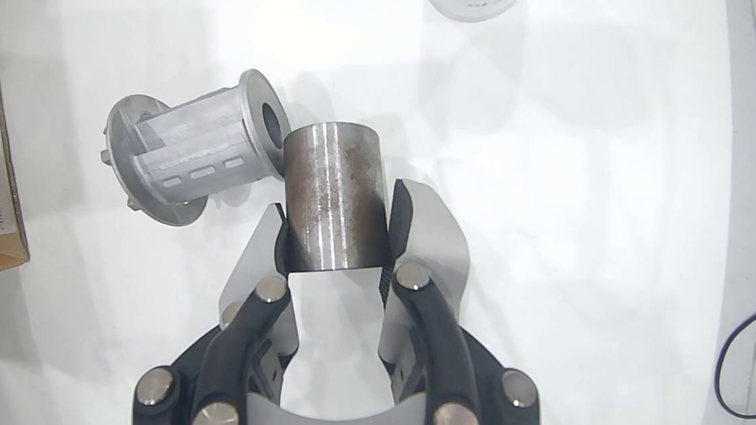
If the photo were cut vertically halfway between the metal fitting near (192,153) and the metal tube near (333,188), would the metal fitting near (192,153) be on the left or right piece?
left
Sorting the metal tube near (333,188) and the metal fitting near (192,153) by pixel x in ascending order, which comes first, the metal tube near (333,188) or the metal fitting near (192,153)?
the metal fitting
